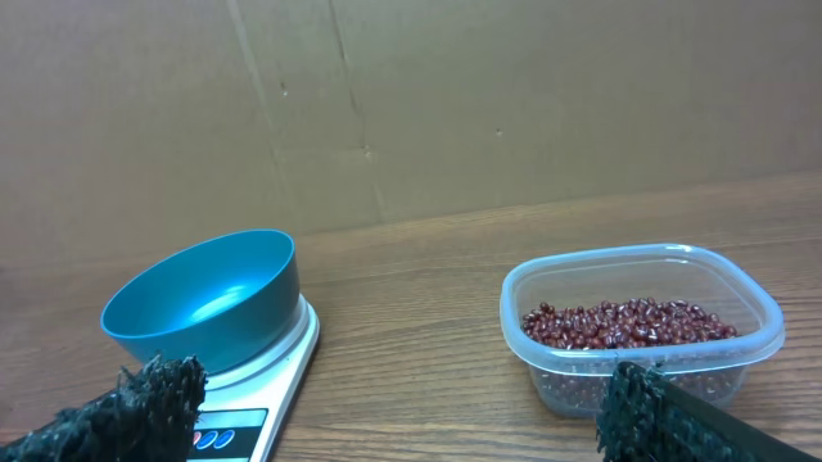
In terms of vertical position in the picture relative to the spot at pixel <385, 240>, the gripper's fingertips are further down.
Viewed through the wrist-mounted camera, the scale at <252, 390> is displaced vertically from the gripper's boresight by 191 millimeters down.
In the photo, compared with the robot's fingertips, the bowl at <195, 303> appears higher.
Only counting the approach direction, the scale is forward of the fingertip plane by 182 millimeters.
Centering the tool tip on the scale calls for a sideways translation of 129 millimeters to the left.
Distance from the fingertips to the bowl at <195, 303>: 404 millimeters.
